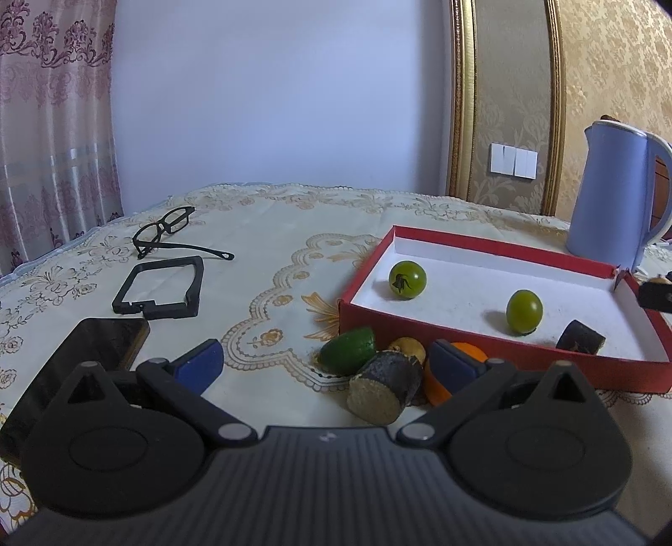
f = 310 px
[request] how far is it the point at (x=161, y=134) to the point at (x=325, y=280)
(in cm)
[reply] Around 100.8 cm.
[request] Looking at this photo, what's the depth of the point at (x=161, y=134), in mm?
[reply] Around 953 mm.
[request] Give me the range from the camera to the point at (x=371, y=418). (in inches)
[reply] Around 6.4 in.
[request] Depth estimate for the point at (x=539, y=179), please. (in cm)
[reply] Around 81.8 cm.
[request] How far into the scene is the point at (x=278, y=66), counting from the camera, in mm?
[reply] Around 845 mm.
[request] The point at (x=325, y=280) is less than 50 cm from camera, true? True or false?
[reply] True.
